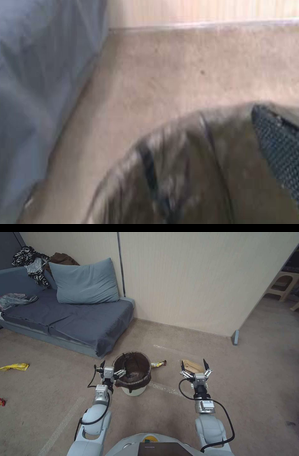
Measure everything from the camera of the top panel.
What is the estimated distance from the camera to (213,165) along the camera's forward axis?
0.317 m

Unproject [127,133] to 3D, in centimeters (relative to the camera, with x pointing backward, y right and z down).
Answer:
(-76.8, -5.8, 3.9)

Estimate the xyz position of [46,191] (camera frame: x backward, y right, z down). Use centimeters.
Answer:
(-65.1, -22.6, 13.2)

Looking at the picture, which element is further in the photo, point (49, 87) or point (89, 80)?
point (89, 80)

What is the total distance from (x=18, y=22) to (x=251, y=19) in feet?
2.757

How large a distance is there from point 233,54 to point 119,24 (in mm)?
414

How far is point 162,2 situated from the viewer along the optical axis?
1113mm

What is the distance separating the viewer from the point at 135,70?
95.3 centimetres

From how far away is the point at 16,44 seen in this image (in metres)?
0.483

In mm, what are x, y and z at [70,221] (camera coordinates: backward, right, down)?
(-600, -158, 163)

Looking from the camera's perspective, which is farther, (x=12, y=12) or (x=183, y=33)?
(x=183, y=33)

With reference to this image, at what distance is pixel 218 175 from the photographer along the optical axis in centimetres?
31.9

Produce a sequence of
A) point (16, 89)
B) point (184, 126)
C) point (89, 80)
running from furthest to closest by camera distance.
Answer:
1. point (89, 80)
2. point (16, 89)
3. point (184, 126)

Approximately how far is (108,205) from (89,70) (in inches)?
23.84

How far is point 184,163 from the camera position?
0.309 meters

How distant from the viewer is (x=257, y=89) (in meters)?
0.853

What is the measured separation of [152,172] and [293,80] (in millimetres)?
687

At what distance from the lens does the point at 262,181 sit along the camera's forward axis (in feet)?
1.021

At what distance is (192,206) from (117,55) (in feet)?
2.471

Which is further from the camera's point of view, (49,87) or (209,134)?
(49,87)

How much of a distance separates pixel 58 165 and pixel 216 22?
696mm

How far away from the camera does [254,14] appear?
3.648 feet

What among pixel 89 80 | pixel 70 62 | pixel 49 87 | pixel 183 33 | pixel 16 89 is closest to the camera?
pixel 16 89
